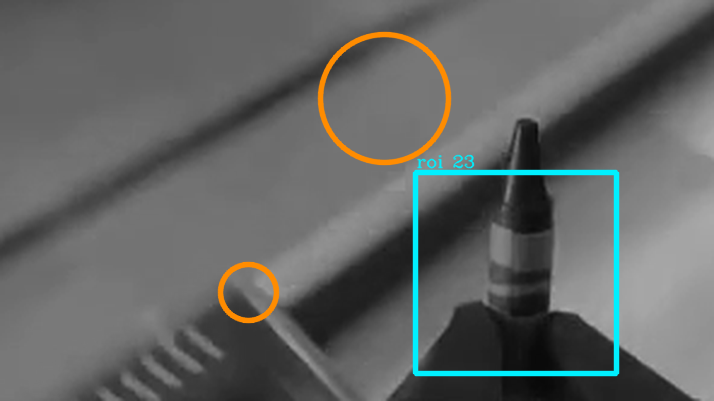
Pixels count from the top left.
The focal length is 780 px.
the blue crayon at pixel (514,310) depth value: 0.3 feet.
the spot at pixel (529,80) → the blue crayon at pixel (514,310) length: 5.1 feet.
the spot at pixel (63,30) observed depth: 6.5 feet.
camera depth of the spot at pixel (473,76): 5.4 feet.
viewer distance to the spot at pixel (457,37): 5.7 feet.
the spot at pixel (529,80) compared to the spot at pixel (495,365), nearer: The spot at pixel (495,365).
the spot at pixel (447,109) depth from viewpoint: 5.2 feet.
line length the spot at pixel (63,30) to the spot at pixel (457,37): 3.1 feet.
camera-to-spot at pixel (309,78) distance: 5.6 feet.
